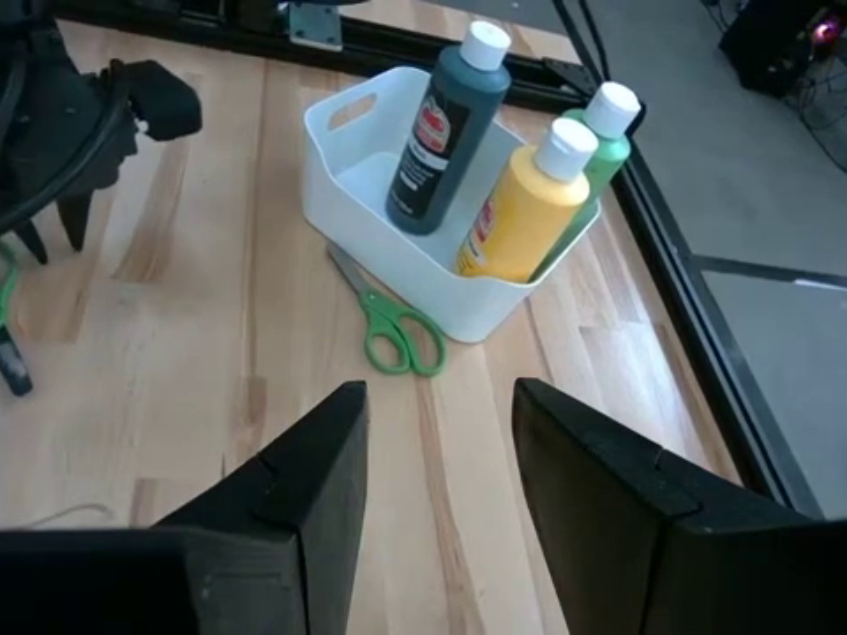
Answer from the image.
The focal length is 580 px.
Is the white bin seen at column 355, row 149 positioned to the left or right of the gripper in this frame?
left

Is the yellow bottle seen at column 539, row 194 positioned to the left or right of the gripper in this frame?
right

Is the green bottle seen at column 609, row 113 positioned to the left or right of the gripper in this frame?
right

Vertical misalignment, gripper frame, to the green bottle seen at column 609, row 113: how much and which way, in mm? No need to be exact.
49 mm up

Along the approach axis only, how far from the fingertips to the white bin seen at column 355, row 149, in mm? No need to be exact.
391 mm

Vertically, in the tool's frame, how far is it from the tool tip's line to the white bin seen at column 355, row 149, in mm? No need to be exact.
19 mm up

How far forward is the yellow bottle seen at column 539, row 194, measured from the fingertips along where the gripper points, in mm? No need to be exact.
215 mm

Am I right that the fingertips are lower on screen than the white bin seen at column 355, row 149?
yes

